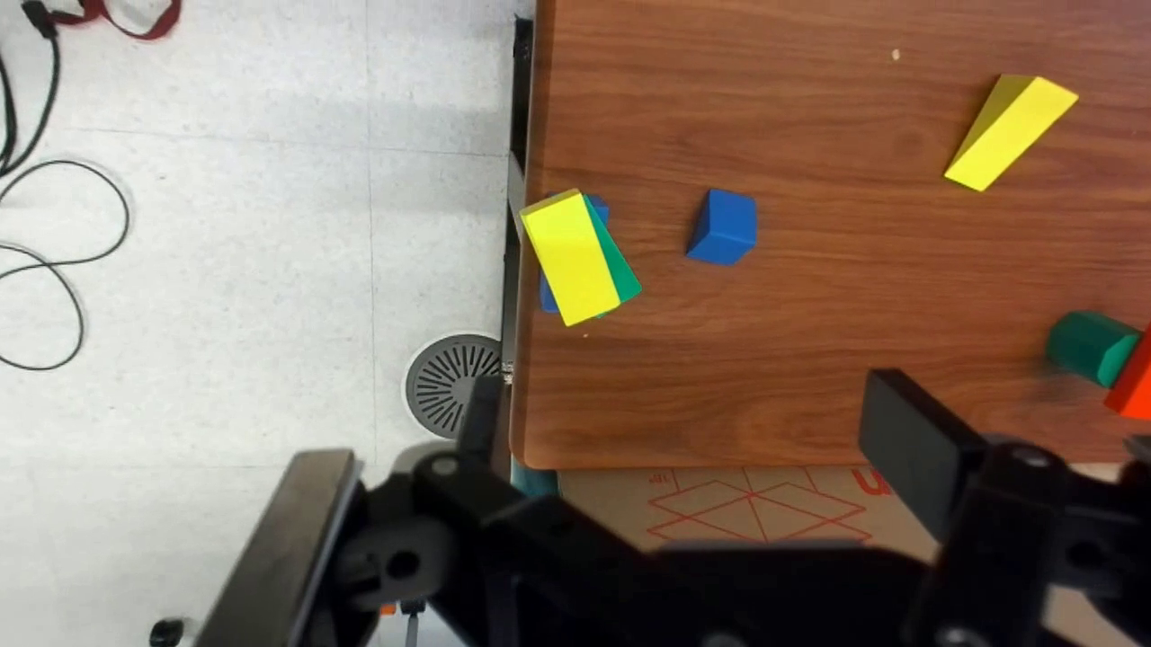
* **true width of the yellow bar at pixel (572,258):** 3cm
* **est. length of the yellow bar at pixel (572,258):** 6cm
